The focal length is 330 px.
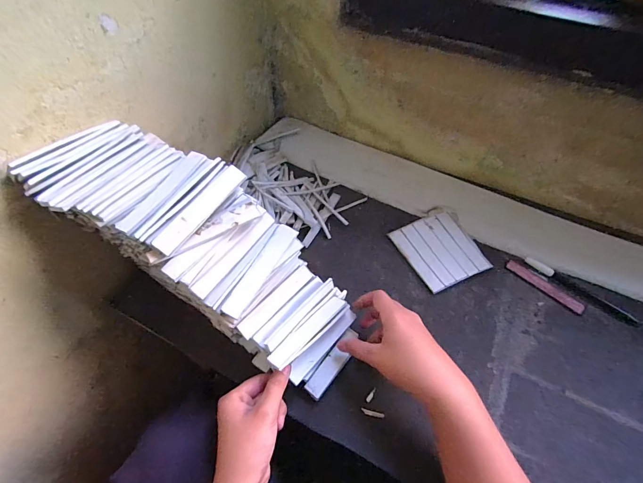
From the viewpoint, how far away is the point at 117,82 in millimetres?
350

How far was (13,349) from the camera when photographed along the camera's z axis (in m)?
0.360

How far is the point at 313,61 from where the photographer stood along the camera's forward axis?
1.784 ft

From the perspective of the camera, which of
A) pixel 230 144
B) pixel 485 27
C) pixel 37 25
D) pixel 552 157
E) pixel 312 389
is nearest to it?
pixel 37 25

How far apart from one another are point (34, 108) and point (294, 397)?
1.230 ft

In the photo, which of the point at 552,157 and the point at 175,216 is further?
the point at 552,157

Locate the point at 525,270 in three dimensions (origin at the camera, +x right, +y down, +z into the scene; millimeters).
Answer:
(286, 41, 465)

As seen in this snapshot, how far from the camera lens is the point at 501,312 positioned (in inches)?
17.14

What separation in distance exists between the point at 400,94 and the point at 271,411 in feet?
1.536

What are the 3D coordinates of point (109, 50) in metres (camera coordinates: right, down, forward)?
(-0.210, -0.189, 0.329)

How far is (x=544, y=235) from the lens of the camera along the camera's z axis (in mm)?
514

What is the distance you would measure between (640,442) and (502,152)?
1.260 ft

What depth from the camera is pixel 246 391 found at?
1.128 feet

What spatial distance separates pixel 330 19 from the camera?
1.580 ft

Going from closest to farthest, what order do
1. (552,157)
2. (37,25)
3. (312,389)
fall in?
(37,25) → (312,389) → (552,157)

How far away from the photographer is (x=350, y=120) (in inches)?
23.11

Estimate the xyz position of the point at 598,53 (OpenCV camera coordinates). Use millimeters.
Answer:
(319, -217, 383)

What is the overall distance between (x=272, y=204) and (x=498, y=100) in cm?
35.0

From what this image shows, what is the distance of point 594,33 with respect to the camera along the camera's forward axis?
37.8 centimetres

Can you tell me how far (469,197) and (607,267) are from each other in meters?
0.210

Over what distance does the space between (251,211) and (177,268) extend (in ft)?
0.283

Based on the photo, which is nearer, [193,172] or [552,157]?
[193,172]
